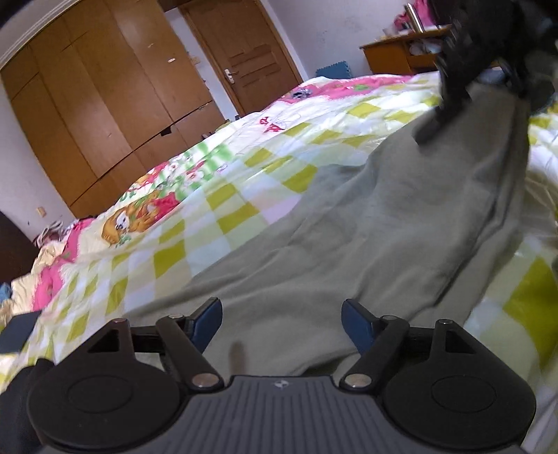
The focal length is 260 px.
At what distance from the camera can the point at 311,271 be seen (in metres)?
0.20

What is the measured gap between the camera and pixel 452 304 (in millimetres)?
119

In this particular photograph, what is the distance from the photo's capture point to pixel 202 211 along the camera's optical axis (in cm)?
42.3

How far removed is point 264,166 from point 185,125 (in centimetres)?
189.0

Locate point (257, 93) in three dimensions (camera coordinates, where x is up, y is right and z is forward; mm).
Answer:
(1653, -259, 2534)

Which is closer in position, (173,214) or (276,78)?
(173,214)

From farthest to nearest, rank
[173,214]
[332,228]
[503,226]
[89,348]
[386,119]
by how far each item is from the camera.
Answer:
[173,214] > [386,119] > [332,228] > [503,226] > [89,348]

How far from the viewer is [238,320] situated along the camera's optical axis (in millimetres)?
189

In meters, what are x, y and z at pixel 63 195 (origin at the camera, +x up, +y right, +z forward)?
(0.432, -1.957, 1.695)

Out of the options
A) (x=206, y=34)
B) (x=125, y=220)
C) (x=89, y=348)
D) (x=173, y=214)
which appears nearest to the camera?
(x=89, y=348)

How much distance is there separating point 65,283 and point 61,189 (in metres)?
1.89

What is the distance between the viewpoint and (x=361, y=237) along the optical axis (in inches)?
7.82

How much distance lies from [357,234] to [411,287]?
0.07 m

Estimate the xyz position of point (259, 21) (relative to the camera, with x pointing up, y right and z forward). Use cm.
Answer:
(251.9, -25.0, 215.4)

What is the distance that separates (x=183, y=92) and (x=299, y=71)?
148.7cm

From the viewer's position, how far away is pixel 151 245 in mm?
401

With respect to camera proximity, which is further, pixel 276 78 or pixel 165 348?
pixel 276 78

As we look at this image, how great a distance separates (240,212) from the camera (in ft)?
1.16

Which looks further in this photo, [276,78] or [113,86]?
[276,78]

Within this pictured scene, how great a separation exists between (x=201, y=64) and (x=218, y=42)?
32.4cm

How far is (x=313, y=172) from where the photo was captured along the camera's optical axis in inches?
14.01

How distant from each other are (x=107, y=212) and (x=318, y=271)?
1.13 meters

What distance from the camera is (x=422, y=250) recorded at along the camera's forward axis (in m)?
0.16
